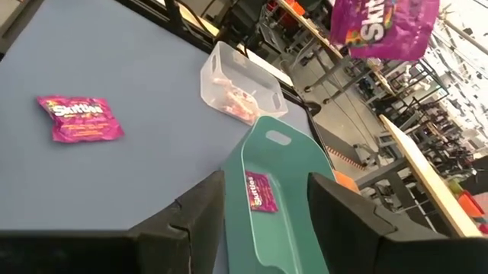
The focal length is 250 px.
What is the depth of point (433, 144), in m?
3.233
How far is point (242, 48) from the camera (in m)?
0.669
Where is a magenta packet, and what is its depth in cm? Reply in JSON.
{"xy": [260, 191], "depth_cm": 45.9}
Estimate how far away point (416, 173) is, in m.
1.818
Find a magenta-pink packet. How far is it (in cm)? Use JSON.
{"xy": [85, 121], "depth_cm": 30.9}
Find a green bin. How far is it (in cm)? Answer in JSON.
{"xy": [273, 246], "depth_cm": 40.8}
